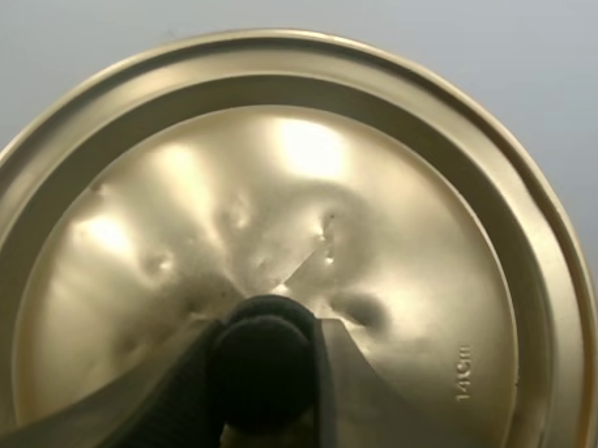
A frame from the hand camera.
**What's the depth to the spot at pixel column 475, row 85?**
The depth is 41.8 centimeters.

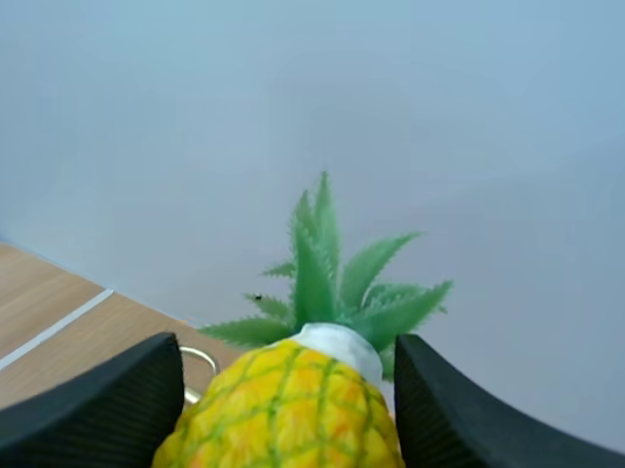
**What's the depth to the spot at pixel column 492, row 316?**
The depth is 36.5 centimeters.

